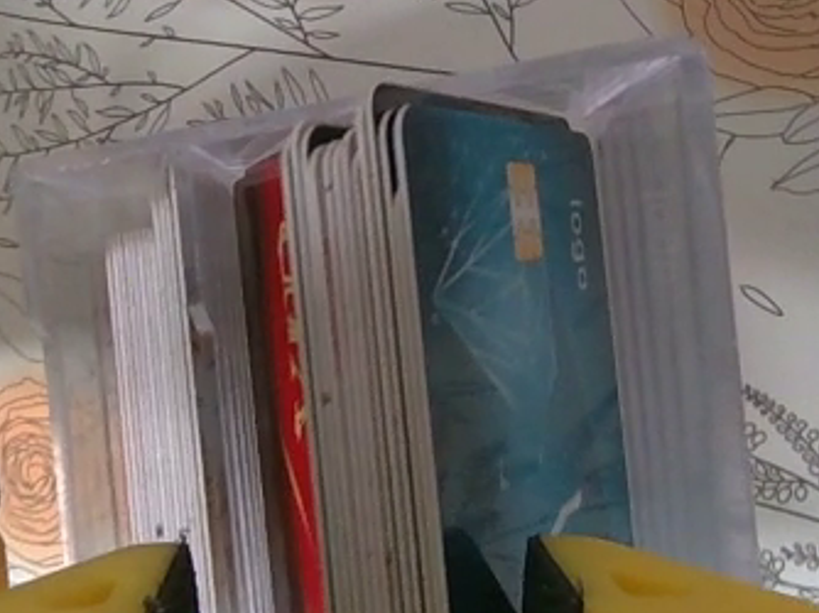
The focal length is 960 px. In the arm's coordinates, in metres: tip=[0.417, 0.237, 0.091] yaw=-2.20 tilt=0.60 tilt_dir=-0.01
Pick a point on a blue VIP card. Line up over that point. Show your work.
Blue VIP card: at (503, 204)
Spot straight below the gripper: (362, 582)
Offset right in the image ~ 0.011 m
Offset up in the image ~ 0.036 m
Image right, in the arm's axes = (cos(yaw), sin(yaw)) = (cos(-2.20), sin(-2.20)) = (-0.589, -0.808)
Image up, in the arm's axes = (-sin(yaw), cos(yaw)) = (0.808, -0.589)
Move = offset right * image right + offset up * image up = 0.011 * (-0.589, -0.808) + 0.036 * (0.808, -0.589) = (0.023, -0.030) m
Target = tip + move = (0.417, 0.237) + (0.023, -0.030) = (0.440, 0.207) m
Distance to move = sqrt(0.023**2 + (-0.030)**2) = 0.038 m
Lined up already (within 0.02 m)? 0.038 >= 0.02, so no
